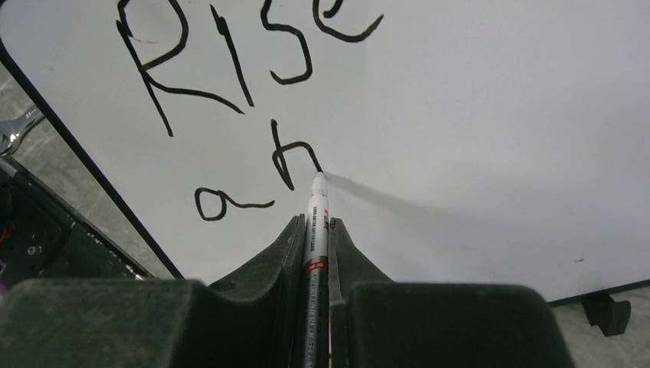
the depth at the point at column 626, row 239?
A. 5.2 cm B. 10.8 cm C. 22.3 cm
C.
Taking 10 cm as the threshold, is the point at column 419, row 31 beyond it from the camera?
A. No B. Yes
B.
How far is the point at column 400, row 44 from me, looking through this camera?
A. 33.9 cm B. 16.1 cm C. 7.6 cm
B.
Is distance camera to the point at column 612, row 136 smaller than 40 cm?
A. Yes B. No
A.
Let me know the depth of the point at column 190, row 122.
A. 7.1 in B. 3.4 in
A.
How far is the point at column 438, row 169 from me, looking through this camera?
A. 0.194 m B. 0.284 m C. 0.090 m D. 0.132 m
A.
